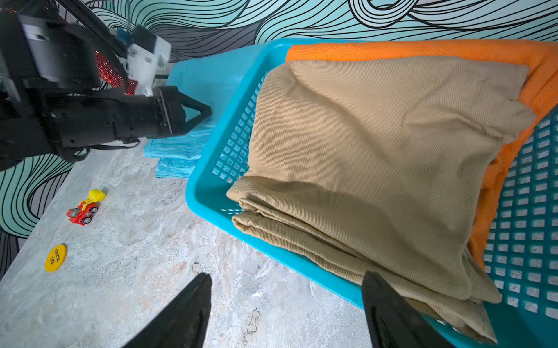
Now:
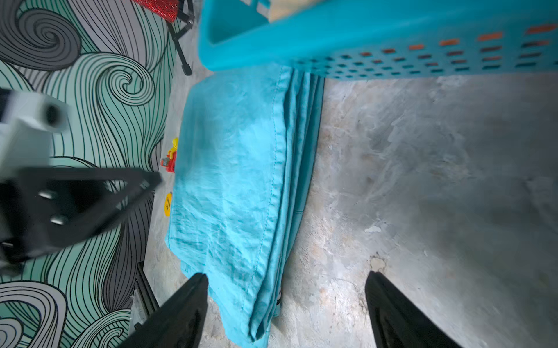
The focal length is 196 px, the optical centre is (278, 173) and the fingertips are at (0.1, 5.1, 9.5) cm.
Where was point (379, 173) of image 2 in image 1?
[263, 264]
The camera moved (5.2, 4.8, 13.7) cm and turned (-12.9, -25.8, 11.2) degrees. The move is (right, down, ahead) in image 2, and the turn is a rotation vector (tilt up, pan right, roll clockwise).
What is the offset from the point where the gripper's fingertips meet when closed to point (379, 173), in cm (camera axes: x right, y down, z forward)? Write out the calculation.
In image 1: (263, 264)
Lens distortion: small, but non-square pixels can throw off triangulation
Depth by eye: about 13.6 cm
Right of the camera = (x - centre x) * depth / focal length = (379 - 278) * 13.6 / 196 = 7.0 cm
Down from the camera = (y - centre y) * depth / focal length = (173 - 173) * 13.6 / 196 = 0.0 cm
From the fingertips = (right, down, depth) - fingertips = (7.0, 0.0, 13.6) - (0.1, 5.1, 9.5) = (6.9, -5.1, 4.1) cm
Between the fingers? no
